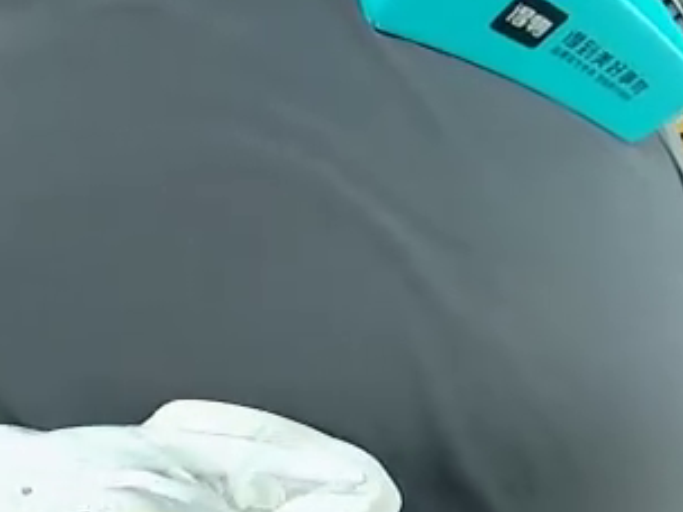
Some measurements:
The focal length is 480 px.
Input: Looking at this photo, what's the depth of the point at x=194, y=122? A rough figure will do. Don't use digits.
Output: eleven inches
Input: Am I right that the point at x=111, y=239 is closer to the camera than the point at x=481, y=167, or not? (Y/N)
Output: Y
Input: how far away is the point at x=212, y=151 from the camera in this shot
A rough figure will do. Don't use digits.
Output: eleven inches
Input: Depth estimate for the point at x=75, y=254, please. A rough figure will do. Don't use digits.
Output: nine inches
